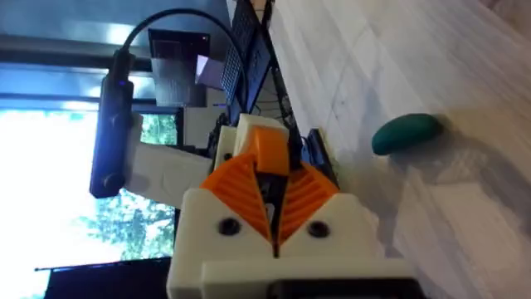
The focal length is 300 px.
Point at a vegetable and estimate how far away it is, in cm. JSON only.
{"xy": [406, 132], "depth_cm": 27.8}
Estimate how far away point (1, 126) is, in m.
2.585
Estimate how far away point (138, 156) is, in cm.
31.7
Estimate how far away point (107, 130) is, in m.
0.302
